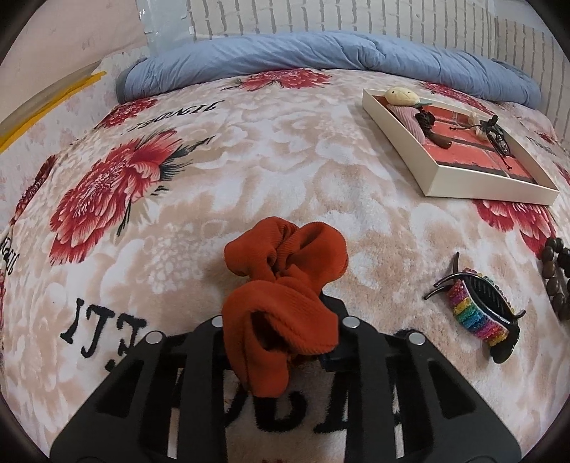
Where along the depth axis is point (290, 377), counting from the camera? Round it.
0.09 m
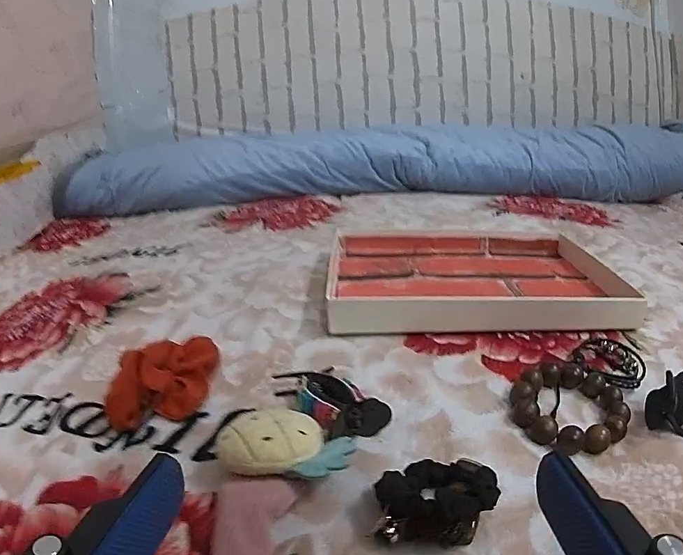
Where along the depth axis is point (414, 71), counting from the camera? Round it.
1.27 m
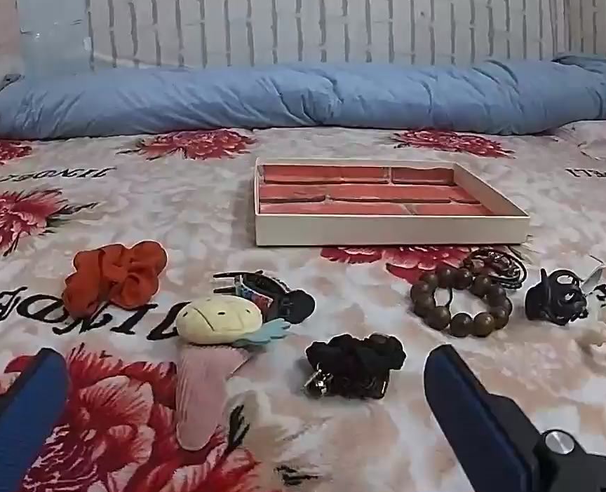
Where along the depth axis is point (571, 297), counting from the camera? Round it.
0.32 m
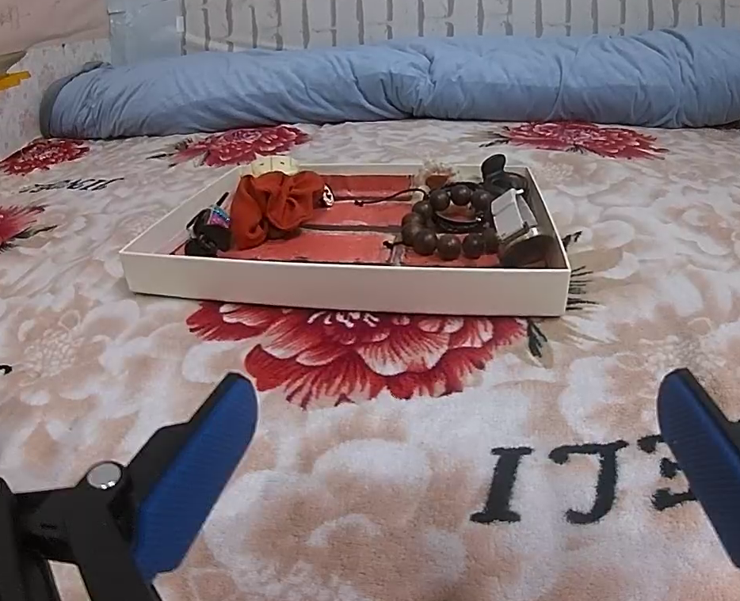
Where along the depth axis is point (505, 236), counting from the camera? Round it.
0.33 m
